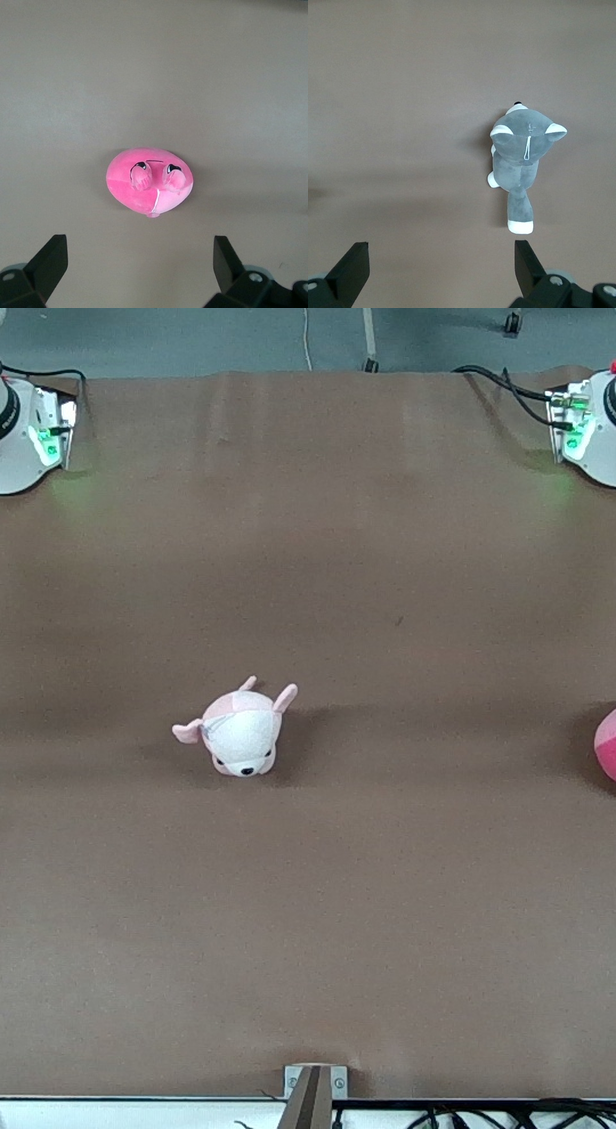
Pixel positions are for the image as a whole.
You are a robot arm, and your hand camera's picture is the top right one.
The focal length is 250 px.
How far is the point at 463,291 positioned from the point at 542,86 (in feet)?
1.807

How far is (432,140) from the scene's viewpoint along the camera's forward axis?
1.986ft

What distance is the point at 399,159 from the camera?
0.606 meters

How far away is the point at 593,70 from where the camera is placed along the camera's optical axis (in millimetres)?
605

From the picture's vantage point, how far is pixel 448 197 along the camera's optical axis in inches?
24.22

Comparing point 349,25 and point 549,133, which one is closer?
point 549,133

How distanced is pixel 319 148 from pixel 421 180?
0.858 feet

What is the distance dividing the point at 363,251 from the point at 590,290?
689 mm

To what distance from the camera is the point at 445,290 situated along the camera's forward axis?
63.0cm

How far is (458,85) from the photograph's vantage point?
59.9 centimetres

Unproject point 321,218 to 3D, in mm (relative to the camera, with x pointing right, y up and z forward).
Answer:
(-350, -163, 610)

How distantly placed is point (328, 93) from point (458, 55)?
12.86 inches

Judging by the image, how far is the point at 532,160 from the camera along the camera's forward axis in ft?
1.580

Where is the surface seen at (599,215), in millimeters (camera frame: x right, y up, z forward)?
(348, -155, 628)

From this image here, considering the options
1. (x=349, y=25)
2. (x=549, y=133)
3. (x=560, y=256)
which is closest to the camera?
(x=549, y=133)

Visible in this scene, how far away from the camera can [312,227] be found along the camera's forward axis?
0.611m
